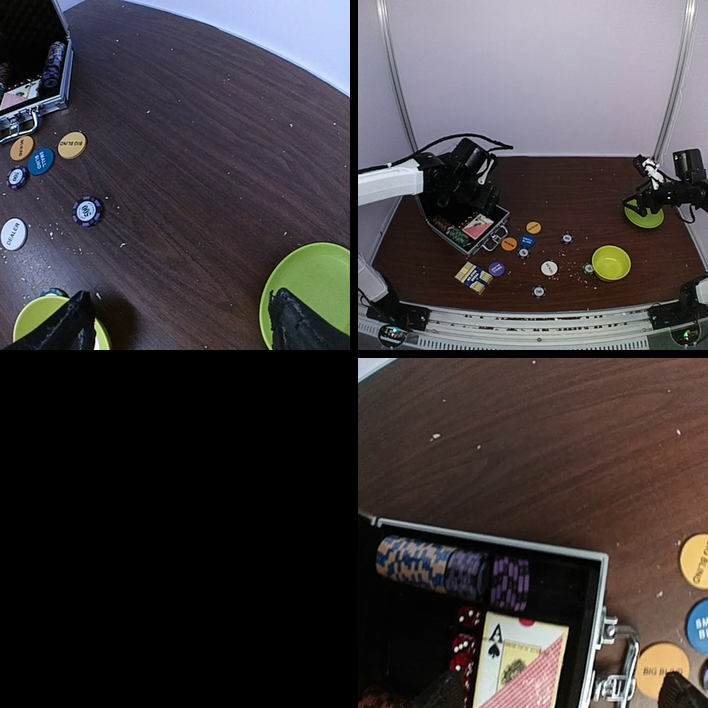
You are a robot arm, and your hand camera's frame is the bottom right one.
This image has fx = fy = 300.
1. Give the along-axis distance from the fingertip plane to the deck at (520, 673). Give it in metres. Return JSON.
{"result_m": 0.09}
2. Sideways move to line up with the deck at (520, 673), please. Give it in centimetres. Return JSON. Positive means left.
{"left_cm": 3}
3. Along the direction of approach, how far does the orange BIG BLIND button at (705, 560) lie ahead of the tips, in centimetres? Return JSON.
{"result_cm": 15}
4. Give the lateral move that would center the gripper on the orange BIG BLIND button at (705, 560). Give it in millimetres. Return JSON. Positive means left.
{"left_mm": -125}
